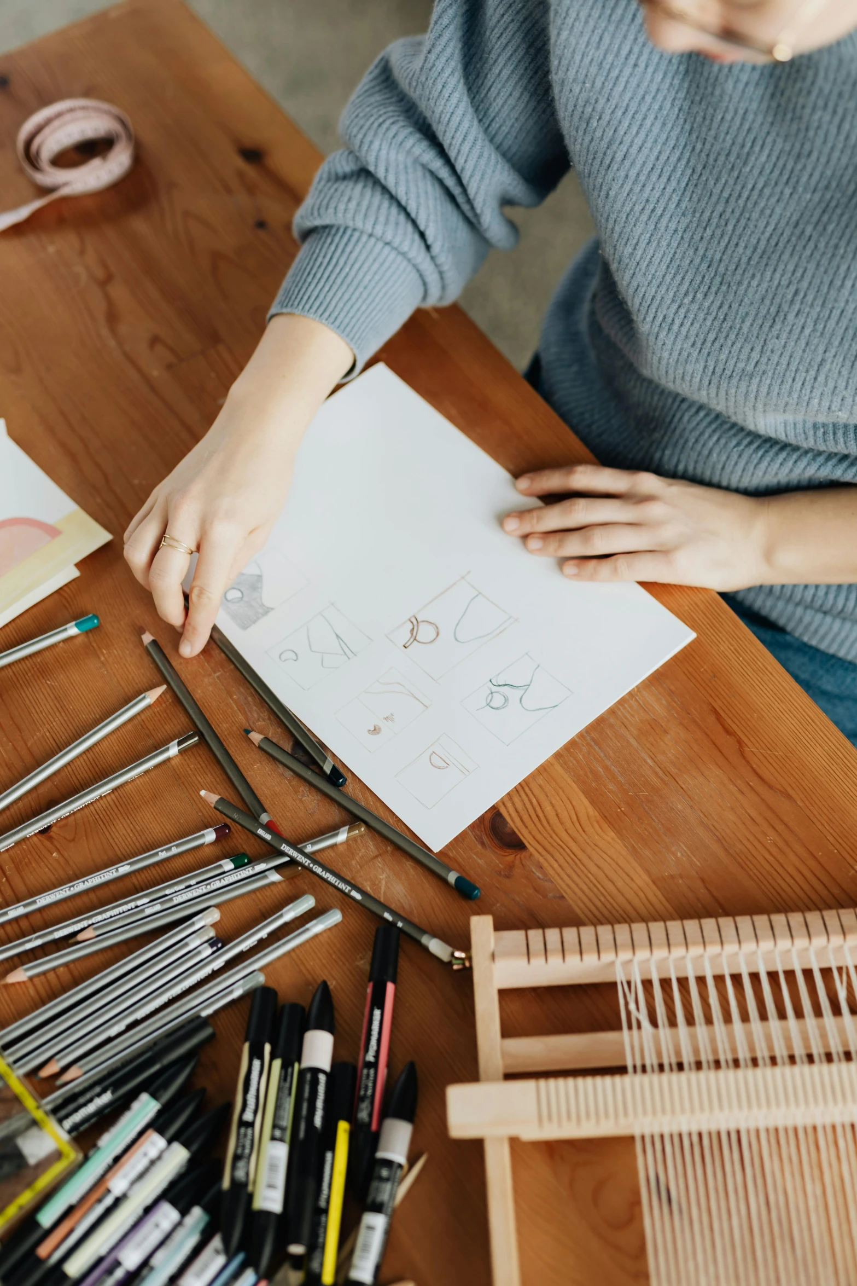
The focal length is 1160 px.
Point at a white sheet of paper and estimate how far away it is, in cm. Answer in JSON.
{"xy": [429, 612], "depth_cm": 74.3}
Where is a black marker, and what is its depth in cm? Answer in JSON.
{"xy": [309, 1122], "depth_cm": 58.7}
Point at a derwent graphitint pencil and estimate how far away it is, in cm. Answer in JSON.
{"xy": [212, 990], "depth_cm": 63.1}
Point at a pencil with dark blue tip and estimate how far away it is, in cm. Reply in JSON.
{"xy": [368, 816], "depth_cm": 67.9}
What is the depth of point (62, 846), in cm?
68.5
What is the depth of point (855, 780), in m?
0.689
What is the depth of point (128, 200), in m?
0.922
